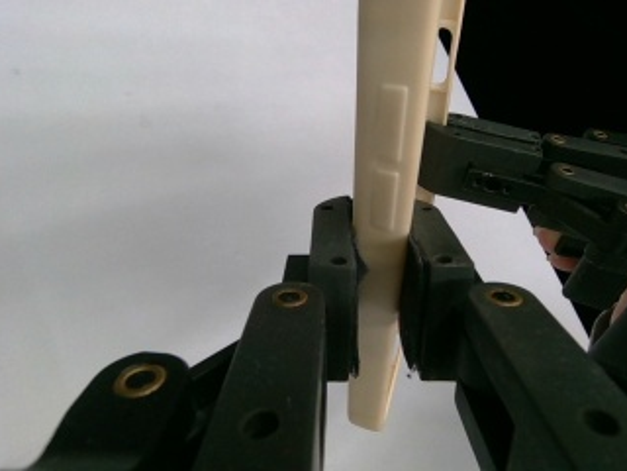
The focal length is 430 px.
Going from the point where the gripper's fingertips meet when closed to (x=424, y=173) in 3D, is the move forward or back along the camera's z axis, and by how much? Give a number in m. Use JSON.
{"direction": "forward", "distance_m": 0.034}

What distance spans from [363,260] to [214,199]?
19.2cm

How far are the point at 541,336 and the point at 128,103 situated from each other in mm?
263

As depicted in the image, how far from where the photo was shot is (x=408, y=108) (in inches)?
3.06

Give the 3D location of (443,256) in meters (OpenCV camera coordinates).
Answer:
(0.026, 0.004, 0.084)

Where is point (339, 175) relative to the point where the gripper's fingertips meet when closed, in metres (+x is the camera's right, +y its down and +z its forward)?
(0.003, -0.055, 0.234)

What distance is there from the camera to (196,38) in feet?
1.009

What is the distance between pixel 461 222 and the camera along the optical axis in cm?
42.5

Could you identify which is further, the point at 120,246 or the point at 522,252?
the point at 522,252

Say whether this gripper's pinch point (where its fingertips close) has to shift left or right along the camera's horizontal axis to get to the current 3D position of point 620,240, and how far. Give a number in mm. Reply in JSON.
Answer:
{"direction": "right", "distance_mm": 67}

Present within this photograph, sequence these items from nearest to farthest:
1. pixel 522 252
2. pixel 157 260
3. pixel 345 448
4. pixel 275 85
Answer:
pixel 157 260 < pixel 345 448 < pixel 275 85 < pixel 522 252

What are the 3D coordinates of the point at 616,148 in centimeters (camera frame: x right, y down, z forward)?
(11.7, -3.4, 15.4)

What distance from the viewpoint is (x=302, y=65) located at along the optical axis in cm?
36.5

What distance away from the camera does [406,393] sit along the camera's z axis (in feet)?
1.014

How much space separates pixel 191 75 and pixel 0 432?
225 mm

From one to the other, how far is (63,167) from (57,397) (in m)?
0.113

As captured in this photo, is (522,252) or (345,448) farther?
(522,252)

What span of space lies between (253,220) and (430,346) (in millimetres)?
211

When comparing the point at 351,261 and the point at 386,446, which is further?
the point at 386,446

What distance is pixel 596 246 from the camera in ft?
0.389

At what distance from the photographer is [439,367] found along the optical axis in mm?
86

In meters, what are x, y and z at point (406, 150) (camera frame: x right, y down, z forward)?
(0.018, -0.017, 0.083)

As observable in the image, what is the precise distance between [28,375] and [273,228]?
0.153m

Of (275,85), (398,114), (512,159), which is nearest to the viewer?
(398,114)

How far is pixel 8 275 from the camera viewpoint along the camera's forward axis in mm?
200

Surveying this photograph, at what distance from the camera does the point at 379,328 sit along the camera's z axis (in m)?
0.107

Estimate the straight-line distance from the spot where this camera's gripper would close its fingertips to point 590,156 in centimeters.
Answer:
9.5
